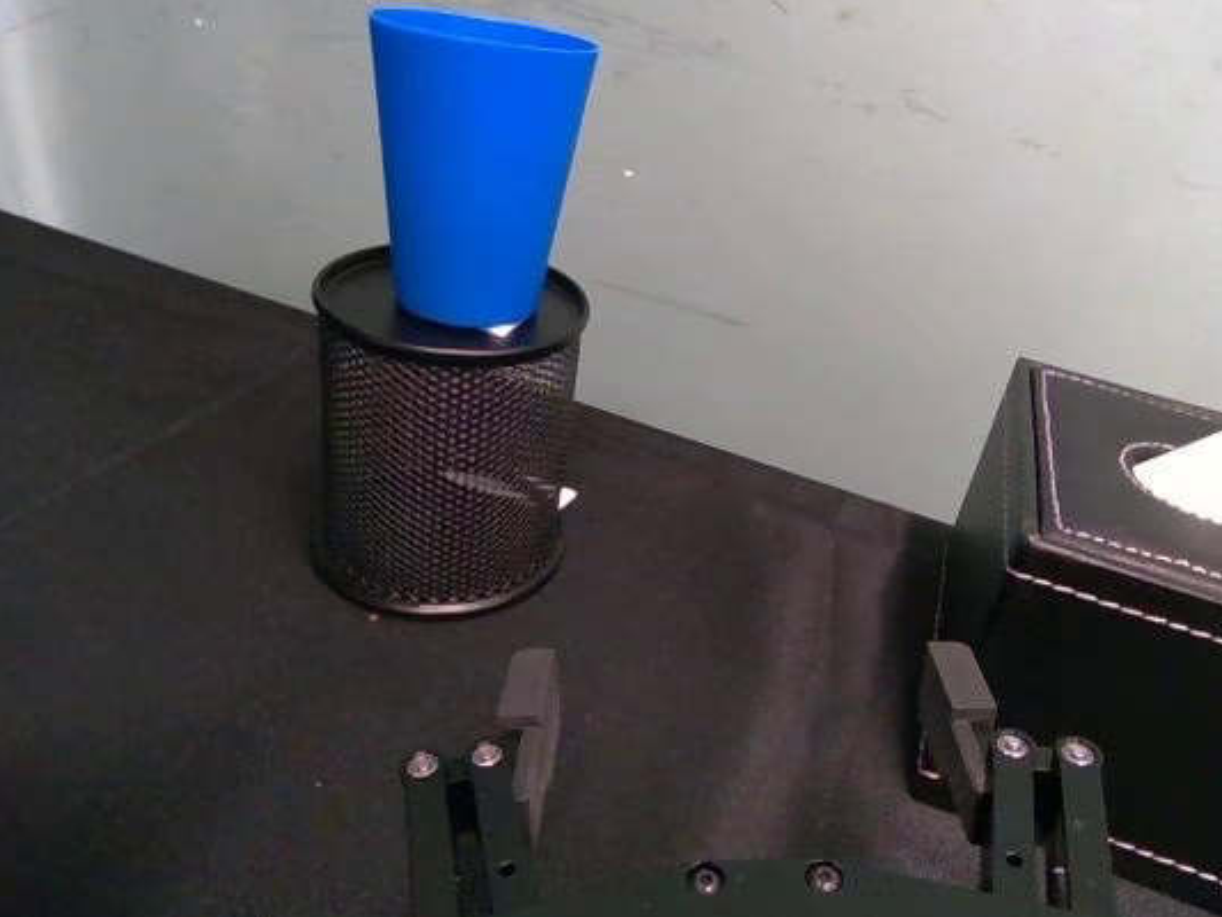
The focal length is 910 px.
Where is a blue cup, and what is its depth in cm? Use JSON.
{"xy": [480, 97], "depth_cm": 23.0}
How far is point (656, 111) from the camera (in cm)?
64.8
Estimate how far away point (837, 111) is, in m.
0.604
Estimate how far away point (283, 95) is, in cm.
76.1
